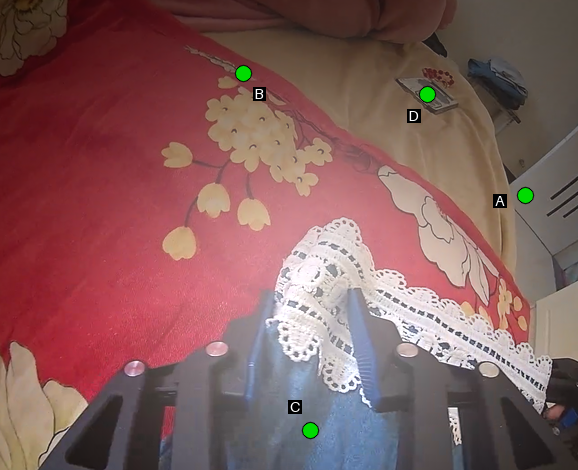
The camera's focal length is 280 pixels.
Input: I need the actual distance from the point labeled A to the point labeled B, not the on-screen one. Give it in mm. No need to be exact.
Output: 1882
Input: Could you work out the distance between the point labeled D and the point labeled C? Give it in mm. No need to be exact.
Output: 427
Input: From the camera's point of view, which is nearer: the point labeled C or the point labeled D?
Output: point labeled C
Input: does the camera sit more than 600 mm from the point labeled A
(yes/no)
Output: Yes
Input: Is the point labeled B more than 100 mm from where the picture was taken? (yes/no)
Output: Yes
